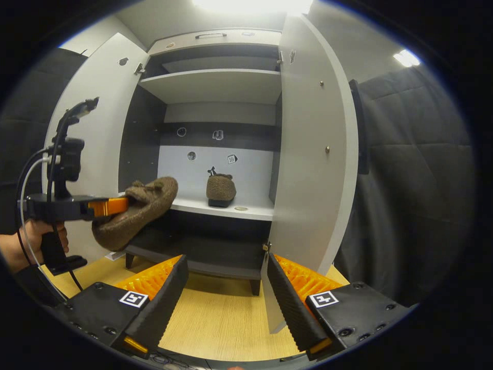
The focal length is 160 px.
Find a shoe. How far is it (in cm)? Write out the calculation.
Pixel: (220, 190)
Edge pixels: (206, 186), (235, 189)
Span in pixels = √((235 − 206)² + (189 − 186)²) = 29 px
True span ≈ 7.7 cm
Depth = focal length × true span ÷ span in pixels = 160 × 7.7 ÷ 29 = 42.5 cm
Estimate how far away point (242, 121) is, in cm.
66.2
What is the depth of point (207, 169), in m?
0.70
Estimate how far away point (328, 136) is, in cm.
14.5
